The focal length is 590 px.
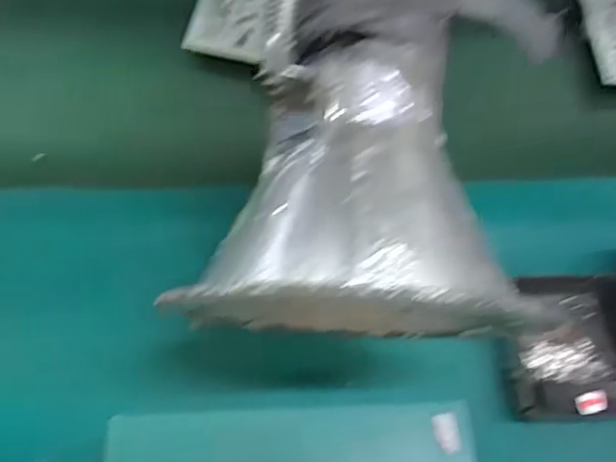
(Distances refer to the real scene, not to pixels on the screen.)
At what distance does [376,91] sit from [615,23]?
1.158 ft

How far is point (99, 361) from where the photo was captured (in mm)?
432

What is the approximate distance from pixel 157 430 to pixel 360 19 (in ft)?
0.830

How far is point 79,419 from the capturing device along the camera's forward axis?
410 millimetres

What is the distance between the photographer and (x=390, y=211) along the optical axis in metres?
0.264

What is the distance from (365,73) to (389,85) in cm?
1.2

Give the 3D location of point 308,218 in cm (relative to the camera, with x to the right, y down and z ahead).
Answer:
(-0.1, -0.4, 26.1)

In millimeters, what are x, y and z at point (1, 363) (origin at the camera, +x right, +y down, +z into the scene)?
(-229, 99, 421)

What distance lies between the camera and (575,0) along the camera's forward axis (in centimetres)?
54.4

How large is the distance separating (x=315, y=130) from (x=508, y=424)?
0.779 ft

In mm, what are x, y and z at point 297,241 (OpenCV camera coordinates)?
(-5, 6, 260)

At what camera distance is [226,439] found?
1.156 ft

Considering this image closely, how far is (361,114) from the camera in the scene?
0.263 meters

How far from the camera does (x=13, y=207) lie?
46.5 cm

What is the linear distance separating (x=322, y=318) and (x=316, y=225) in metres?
0.095

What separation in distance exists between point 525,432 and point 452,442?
0.187 ft

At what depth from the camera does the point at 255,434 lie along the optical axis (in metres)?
0.355

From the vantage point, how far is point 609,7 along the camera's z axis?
0.525 metres
